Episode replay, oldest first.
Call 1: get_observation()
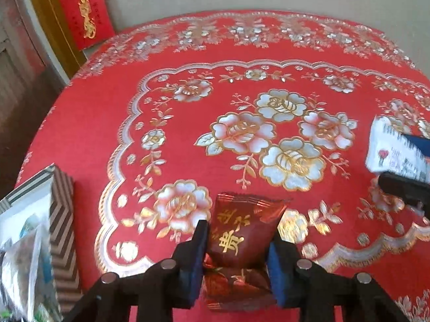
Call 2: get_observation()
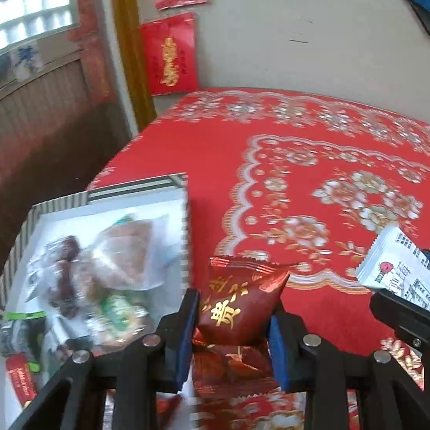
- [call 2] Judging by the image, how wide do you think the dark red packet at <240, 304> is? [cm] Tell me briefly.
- About 3.4 centimetres across.
